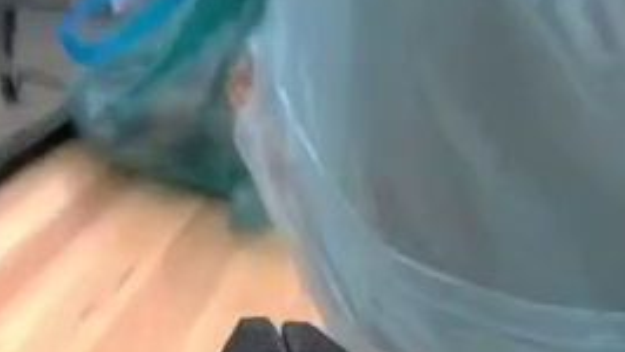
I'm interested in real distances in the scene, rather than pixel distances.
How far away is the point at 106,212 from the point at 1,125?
2.390 meters

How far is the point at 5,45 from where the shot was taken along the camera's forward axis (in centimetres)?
279.2

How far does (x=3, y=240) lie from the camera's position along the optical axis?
468 mm

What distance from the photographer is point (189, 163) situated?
55.4cm

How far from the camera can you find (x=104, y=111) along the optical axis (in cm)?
56.1

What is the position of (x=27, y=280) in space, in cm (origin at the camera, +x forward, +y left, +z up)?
(43.0, 16.9, -6.1)

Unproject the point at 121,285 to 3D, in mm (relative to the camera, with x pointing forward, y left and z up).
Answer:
(441, 115, -65)

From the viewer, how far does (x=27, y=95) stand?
9.676 ft

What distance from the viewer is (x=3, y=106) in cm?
285.2

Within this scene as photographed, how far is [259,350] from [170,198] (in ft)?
1.562

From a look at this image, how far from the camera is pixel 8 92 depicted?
9.522 ft

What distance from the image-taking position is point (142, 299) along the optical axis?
43.1cm

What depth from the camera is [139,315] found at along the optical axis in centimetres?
41.6

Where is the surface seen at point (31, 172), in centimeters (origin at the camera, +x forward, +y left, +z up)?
(56.5, 21.6, 0.3)
